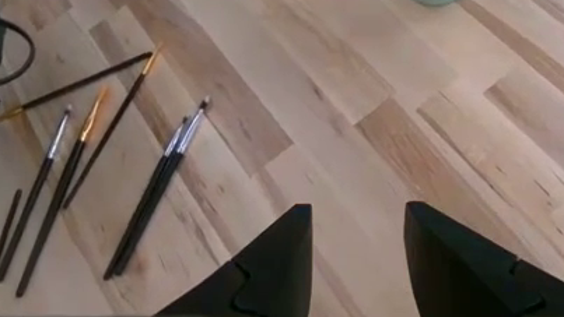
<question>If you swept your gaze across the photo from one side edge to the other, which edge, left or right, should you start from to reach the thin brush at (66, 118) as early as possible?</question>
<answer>left</answer>
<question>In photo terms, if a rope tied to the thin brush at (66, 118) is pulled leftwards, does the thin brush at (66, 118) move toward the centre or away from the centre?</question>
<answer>away from the centre</answer>
